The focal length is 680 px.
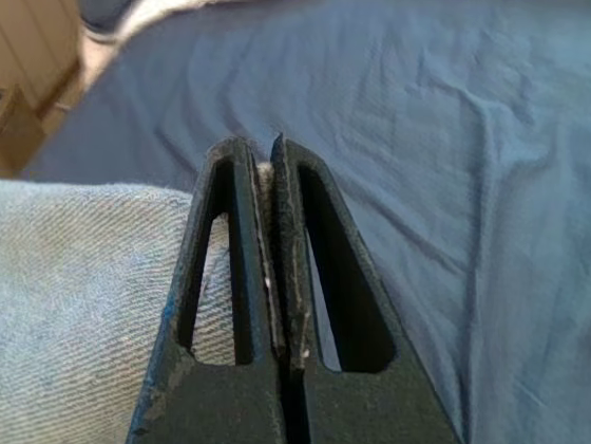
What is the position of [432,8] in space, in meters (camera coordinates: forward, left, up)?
(1.017, -0.199, 0.315)

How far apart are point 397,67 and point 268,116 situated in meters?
0.191

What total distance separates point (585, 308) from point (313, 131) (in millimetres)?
375

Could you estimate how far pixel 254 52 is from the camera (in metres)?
1.008

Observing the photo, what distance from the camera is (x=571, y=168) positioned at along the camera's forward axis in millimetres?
792

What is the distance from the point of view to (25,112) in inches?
63.78

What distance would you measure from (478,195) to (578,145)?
0.135 m

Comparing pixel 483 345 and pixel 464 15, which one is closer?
pixel 483 345

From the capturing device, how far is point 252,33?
104.1 cm

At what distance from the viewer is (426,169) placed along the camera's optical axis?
2.695 feet

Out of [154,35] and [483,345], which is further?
[154,35]

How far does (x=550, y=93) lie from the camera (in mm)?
873

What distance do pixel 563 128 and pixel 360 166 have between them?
23.6 centimetres

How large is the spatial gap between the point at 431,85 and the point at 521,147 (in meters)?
0.156

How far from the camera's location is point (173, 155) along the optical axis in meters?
0.894

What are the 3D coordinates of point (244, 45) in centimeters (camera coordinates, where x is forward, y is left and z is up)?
(102.3, 7.9, 27.0)

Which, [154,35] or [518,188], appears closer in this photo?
[518,188]

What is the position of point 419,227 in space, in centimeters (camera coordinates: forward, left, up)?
(76.8, -13.3, -0.5)

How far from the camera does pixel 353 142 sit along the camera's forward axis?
868 mm

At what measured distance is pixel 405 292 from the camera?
27.94 inches

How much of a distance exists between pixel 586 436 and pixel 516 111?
1.314ft
